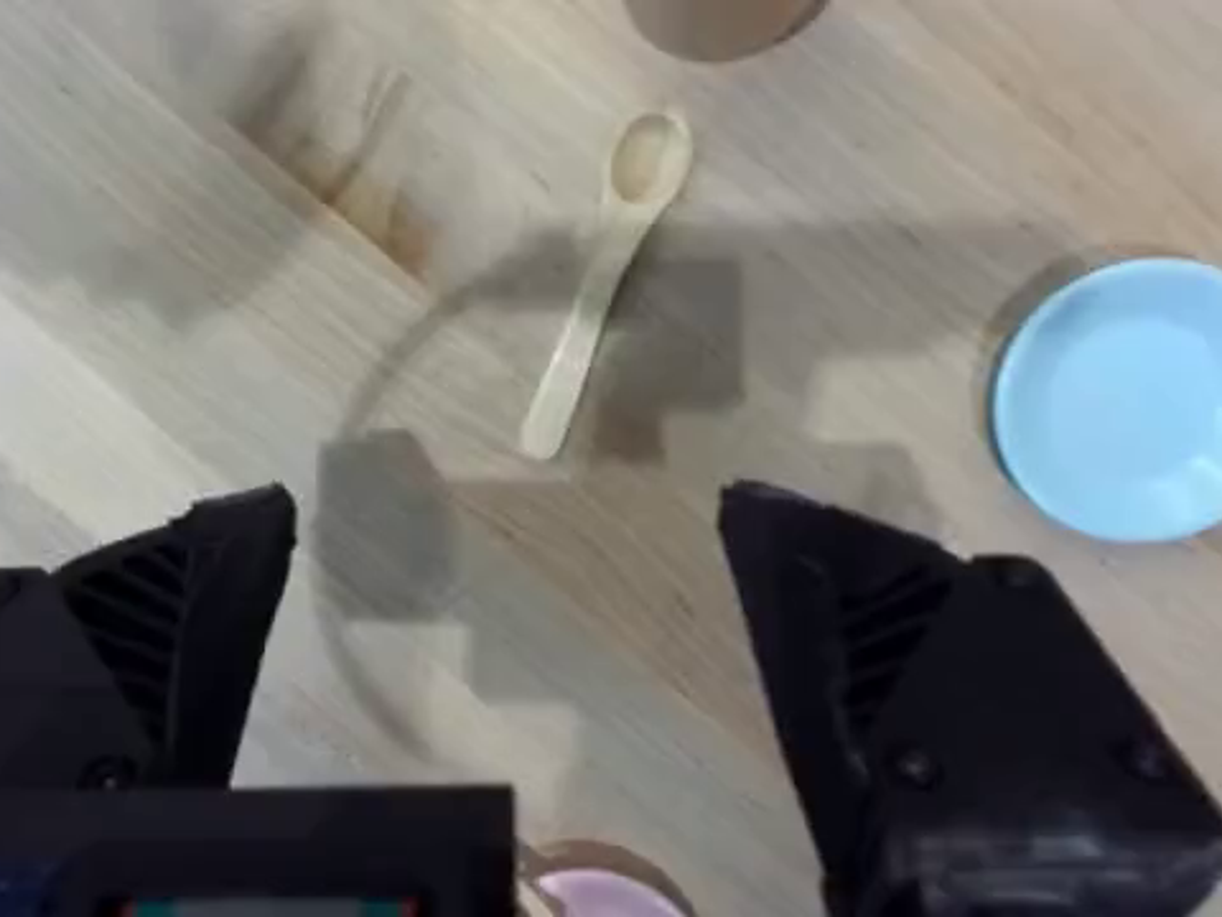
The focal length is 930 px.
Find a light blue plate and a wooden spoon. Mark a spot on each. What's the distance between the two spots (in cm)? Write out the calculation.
Light blue plate: pixel (1149, 396), depth ≈ 26.3 cm
Wooden spoon: pixel (596, 276), depth ≈ 28.0 cm
Difference in the image plane ≈ 15.9 cm
Depth difference = 28.0 - 26.3 = 1.7 cm
Straight-line distance = sqrt(difference in the image plane^2 + depth difference^2) = sqrt(15.9^2 + 1.7^2) = 16.0 cm
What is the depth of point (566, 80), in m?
0.275
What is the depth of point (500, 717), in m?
0.306
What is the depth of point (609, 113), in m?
0.275
